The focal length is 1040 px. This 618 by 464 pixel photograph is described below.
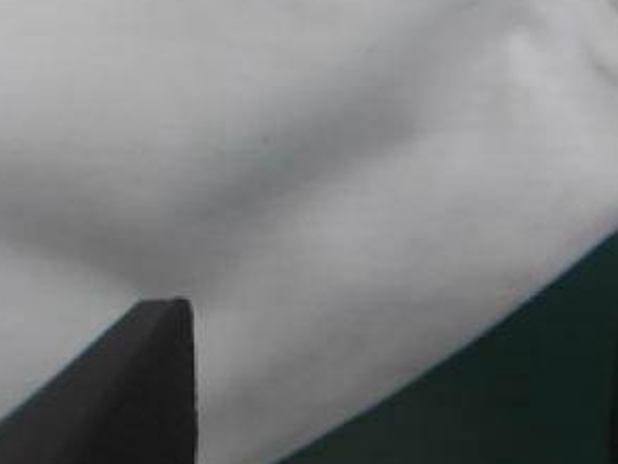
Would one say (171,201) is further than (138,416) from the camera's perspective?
Yes

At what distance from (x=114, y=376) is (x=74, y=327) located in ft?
0.240

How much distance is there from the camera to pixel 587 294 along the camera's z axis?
0.157 metres

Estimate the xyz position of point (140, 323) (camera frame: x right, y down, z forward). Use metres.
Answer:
(-0.018, 0.009, 0.114)

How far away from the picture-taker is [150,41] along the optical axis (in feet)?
0.519

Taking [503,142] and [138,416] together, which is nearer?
[138,416]

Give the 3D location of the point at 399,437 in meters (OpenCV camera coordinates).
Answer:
(0.014, 0.032, 0.167)

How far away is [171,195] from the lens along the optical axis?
16.4cm

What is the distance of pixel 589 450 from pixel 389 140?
56mm

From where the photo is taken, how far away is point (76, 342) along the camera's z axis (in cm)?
17.3

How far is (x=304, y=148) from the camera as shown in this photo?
6.19 inches

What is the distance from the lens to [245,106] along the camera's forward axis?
0.514 ft

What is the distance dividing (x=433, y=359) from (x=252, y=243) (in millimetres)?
33

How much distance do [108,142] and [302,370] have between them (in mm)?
46

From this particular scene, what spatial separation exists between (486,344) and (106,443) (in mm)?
80

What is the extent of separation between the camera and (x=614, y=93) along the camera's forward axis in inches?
5.89

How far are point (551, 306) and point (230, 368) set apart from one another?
51mm

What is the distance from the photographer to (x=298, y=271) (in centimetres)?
16.2

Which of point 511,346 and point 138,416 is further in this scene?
point 511,346

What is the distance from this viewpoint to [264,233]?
0.531ft

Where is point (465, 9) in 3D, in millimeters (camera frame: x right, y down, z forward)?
(23, -33, 150)
